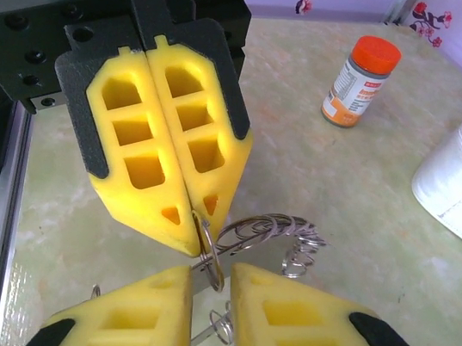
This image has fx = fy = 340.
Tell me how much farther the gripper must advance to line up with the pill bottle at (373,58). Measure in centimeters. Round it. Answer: approx. 31 centimeters
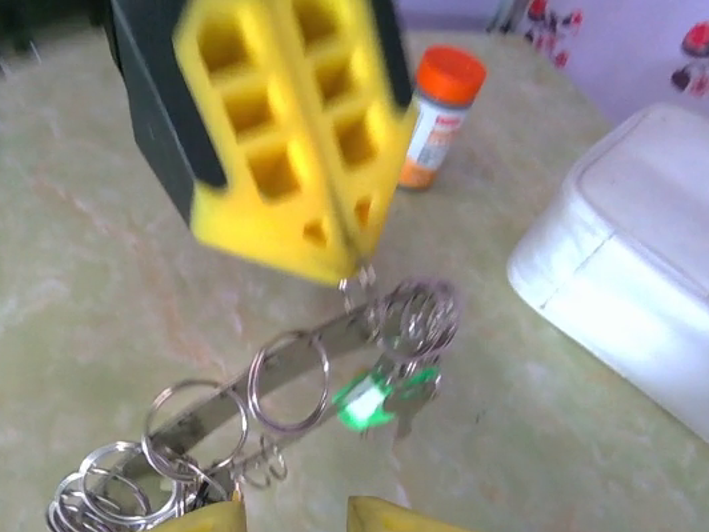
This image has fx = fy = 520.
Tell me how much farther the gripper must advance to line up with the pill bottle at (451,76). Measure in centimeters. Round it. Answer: approx. 36 centimeters
